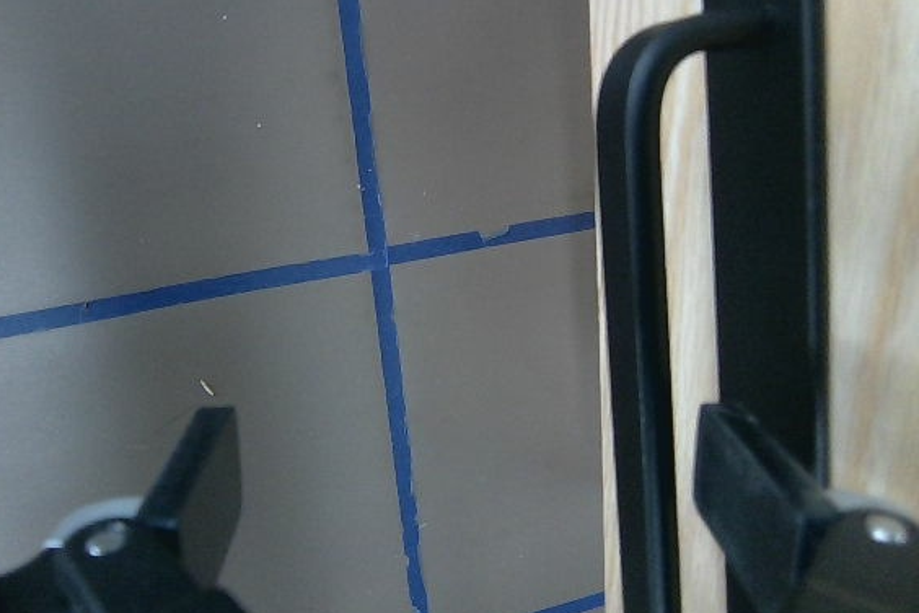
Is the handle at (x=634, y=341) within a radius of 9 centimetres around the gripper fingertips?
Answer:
Yes
